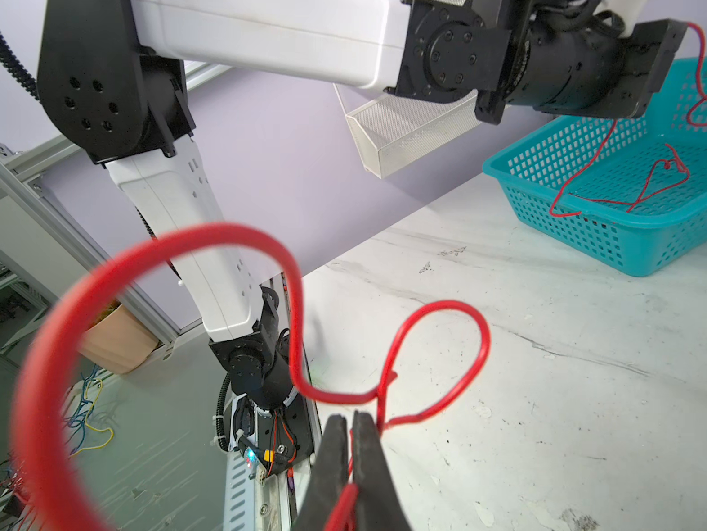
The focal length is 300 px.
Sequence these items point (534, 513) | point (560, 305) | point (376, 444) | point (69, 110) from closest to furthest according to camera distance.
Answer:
1. point (376, 444)
2. point (69, 110)
3. point (534, 513)
4. point (560, 305)

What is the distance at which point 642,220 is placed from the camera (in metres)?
0.284

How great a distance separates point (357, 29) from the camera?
0.667ft

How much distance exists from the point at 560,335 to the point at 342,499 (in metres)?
0.370

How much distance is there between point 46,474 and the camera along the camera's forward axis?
1.63 inches

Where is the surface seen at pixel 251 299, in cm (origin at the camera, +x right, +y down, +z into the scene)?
(-11.2, 3.4, 32.9)

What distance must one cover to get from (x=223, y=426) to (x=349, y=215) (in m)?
0.440

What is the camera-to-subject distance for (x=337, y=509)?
0.062m

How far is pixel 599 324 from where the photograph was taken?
339 millimetres

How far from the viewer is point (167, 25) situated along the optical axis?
0.628 ft

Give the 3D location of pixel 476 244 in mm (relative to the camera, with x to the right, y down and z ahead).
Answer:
(206, -34, 513)

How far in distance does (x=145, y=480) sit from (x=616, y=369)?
0.595 m

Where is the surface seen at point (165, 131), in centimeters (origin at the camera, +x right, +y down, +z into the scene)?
(-14.3, -9.5, 22.3)

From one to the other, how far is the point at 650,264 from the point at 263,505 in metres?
0.489

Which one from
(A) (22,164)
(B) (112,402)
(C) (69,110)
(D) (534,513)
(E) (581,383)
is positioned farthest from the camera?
(B) (112,402)

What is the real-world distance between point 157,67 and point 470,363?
40.6 cm

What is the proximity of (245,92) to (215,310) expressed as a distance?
0.386m

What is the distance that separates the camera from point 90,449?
1.698 feet

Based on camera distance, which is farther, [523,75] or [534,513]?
[534,513]

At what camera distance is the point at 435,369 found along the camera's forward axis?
0.378m

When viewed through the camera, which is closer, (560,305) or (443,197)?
(560,305)

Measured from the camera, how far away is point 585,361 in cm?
31.9

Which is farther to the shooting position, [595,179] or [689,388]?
[595,179]
